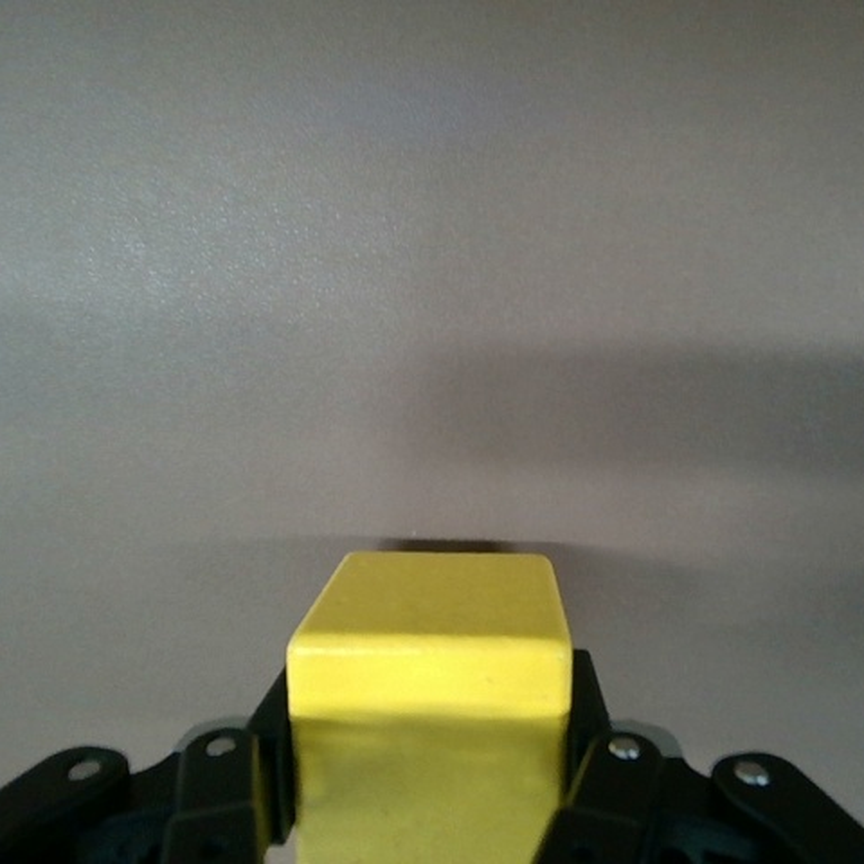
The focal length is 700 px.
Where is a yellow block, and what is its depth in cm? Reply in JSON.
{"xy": [429, 657], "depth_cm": 12.0}
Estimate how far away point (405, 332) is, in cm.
16.8
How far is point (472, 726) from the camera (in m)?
0.12
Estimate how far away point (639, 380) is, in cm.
16.8
